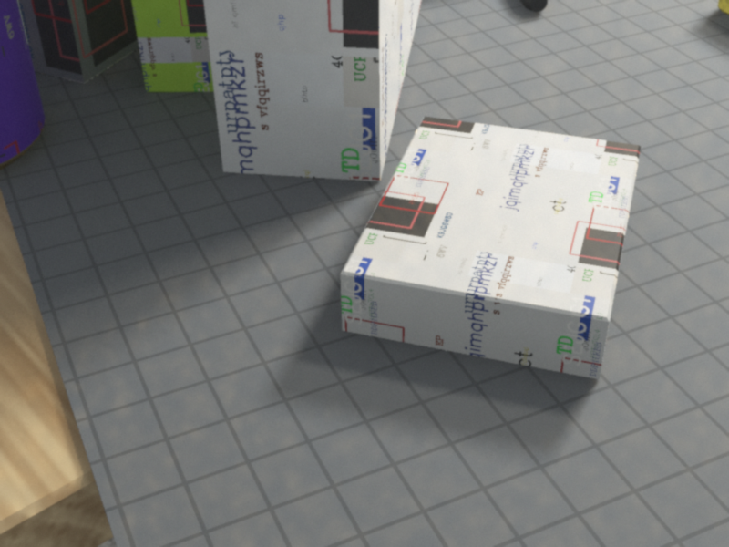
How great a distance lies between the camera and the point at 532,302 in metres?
0.27

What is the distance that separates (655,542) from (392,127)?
202 mm

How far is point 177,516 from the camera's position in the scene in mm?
246

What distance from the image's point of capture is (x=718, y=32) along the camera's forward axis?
457 millimetres

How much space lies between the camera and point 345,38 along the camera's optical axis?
331 mm

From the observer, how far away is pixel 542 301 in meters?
0.27

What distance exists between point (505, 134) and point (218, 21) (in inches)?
4.01

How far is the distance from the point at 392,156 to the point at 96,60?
14.0cm

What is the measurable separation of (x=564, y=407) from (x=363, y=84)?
0.428 feet

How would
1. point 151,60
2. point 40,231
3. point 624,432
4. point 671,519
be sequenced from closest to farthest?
point 671,519
point 624,432
point 40,231
point 151,60

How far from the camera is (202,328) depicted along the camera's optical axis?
30.1 centimetres

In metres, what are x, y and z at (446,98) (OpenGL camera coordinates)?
(0.033, 0.070, -0.411)

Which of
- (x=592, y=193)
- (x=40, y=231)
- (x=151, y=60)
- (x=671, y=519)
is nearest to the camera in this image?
(x=671, y=519)

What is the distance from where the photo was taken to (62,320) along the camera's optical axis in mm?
305

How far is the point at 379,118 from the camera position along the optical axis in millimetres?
347

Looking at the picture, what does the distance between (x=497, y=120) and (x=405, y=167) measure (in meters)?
0.08

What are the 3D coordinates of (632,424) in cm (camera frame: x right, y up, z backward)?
(7.0, -3.9, -26.8)

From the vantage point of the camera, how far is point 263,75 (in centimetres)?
34.3

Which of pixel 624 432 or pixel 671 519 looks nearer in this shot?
pixel 671 519

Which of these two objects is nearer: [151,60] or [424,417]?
[424,417]

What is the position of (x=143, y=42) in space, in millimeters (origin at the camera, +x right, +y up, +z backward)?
(-87, 91, -405)

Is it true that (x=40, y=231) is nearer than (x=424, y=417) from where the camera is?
No

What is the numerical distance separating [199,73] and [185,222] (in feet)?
0.31
